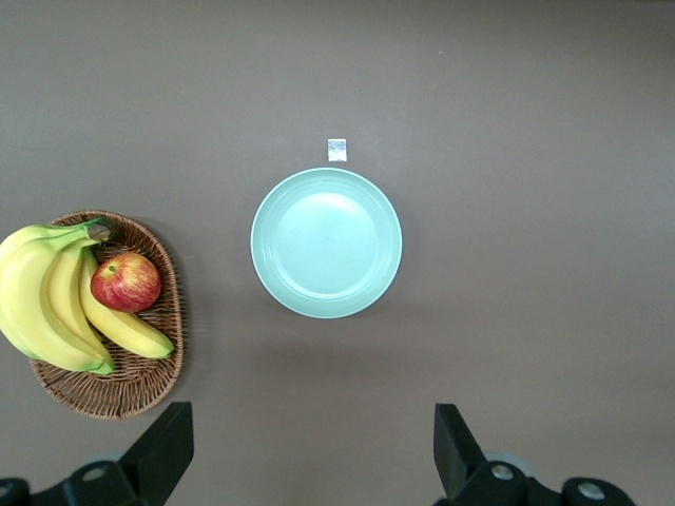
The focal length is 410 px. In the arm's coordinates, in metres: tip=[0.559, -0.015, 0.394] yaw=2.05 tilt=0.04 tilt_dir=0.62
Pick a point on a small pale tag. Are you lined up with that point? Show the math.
Small pale tag: pixel (335, 150)
Going straight down, the gripper lands at: (331, 265)
Error right in the image: about 0.009 m
Error up in the image: about 0.154 m
Image right, in the arm's axes = (cos(yaw), sin(yaw)) = (cos(2.05), sin(2.05)) = (-0.461, 0.887)
Image up, in the arm's axes = (-sin(yaw), cos(yaw)) = (-0.887, -0.461)
Move = error right * image right + error up * image up = 0.009 * (-0.461, 0.887) + 0.154 * (-0.887, -0.461) = (-0.141, -0.063) m
New position = tip + move = (0.559, -0.015) + (-0.141, -0.063) = (0.418, -0.078) m
Length of the move = sqrt((-0.141)^2 + (-0.063)^2) = 0.154 m
Lined up (within 0.02 m)? 0.154 >= 0.02, so no
